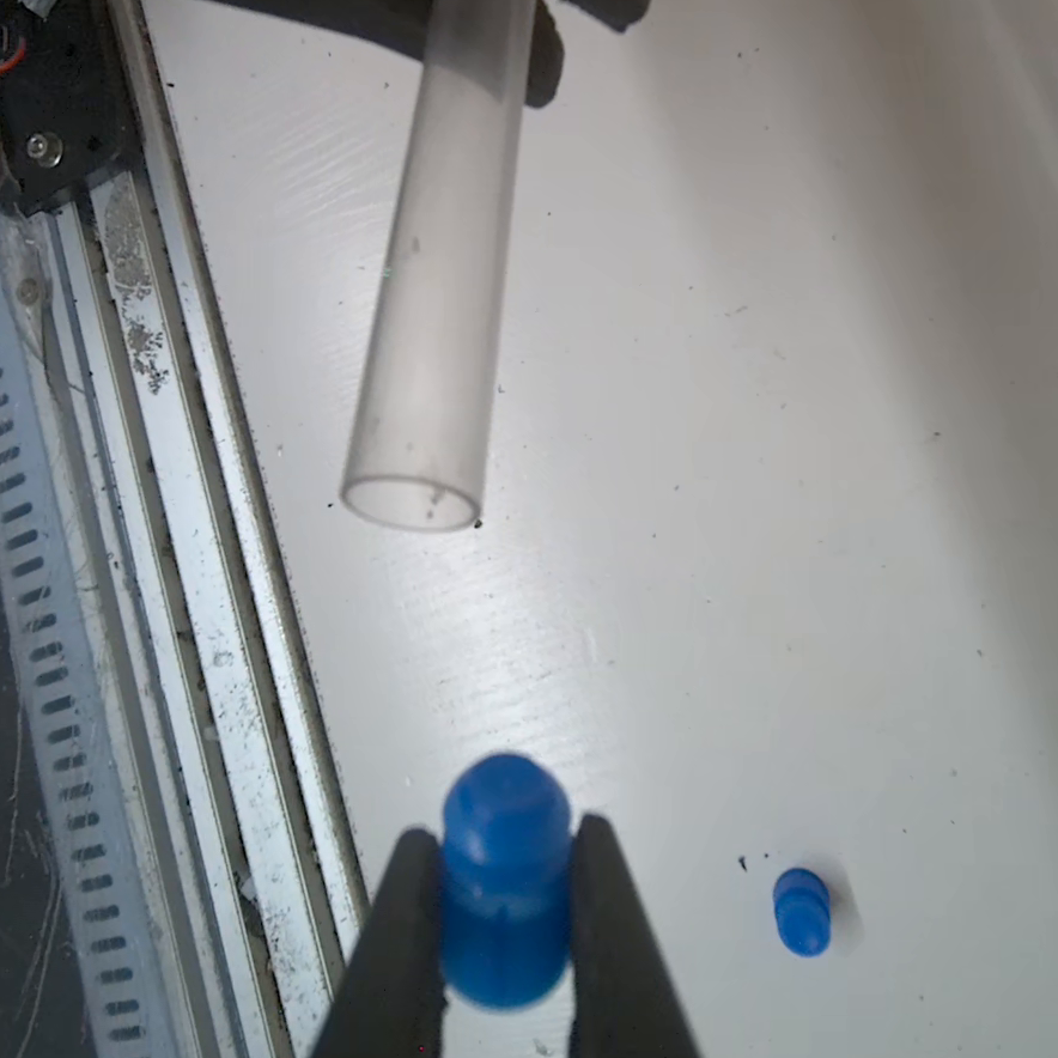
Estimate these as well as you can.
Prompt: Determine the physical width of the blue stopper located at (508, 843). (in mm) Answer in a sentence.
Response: My estimate is 13 millimetres.

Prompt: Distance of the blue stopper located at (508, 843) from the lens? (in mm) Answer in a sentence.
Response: I'd estimate 84 millimetres.

